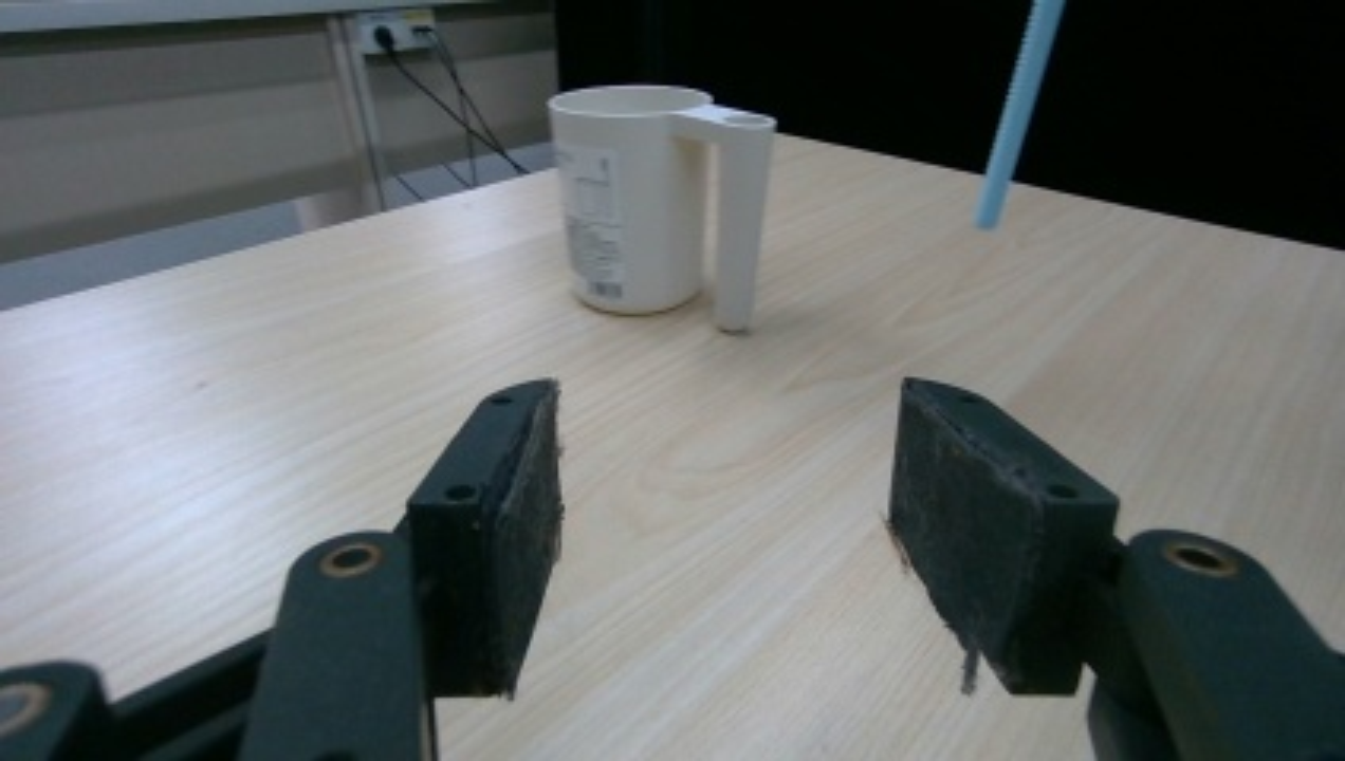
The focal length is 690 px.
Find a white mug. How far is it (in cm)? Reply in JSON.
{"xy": [632, 131], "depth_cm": 29.1}
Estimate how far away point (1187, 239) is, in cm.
43.2
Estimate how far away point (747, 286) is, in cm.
31.4
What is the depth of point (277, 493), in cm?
23.8
